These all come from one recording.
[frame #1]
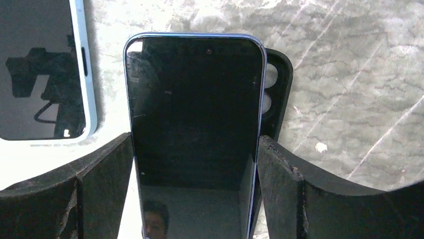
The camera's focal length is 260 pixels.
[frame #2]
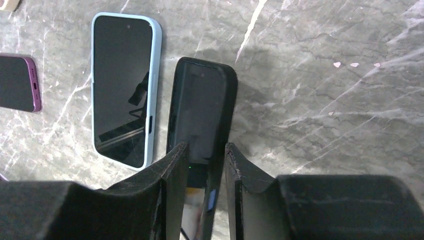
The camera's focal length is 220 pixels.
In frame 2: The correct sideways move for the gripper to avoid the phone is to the right.
